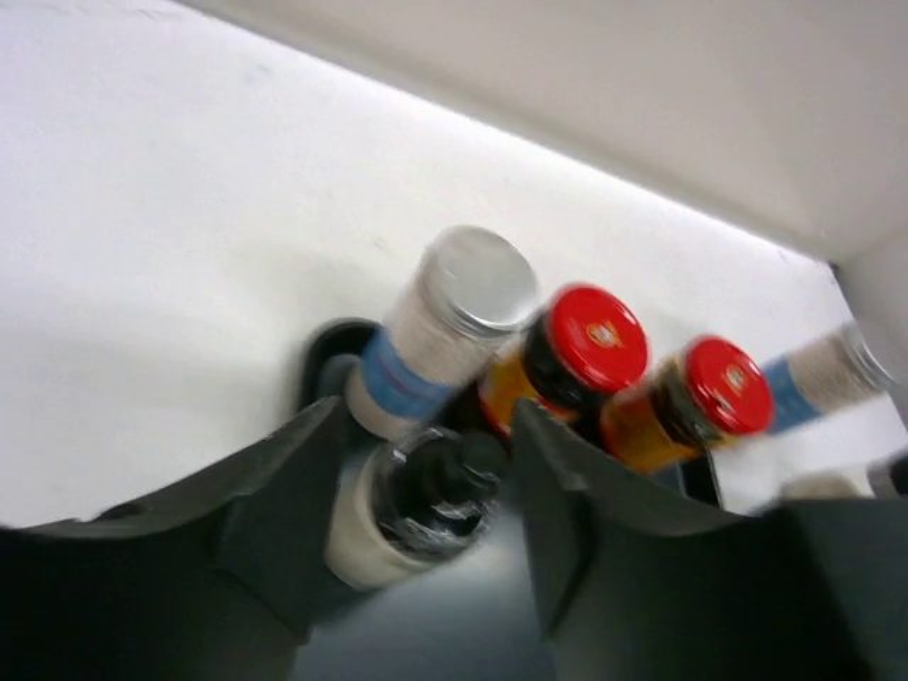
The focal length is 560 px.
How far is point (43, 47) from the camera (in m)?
0.40
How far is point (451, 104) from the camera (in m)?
0.59
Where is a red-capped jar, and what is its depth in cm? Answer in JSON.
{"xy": [707, 396], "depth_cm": 31.5}
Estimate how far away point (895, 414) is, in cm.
66.6
